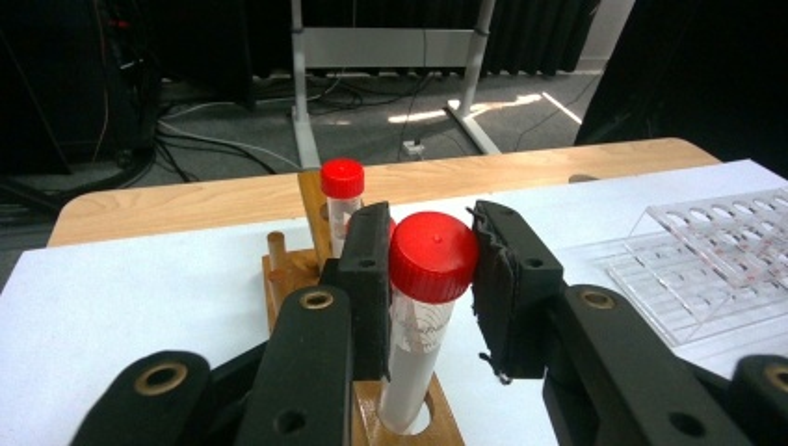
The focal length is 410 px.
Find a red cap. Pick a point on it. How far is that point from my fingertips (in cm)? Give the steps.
Where the fingertips would meet: at (428, 250), depth ≈ 11.4 cm
Red cap: at (341, 171), depth ≈ 19.0 cm
Ahead = object depth - fingertip depth = 19.0 - 11.4 = 7.6 cm
Right of the fingertips ≈ -3.4 cm
Down from the fingertips ≈ -3.2 cm
Distance = sqrt(ahead^2 + right^2 + down^2) = sqrt(7.6^2 + (-3.4)^2 + (-3.2)^2) = 8.9 cm
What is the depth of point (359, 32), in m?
1.551
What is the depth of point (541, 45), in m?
2.288
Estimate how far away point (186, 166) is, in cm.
143.5
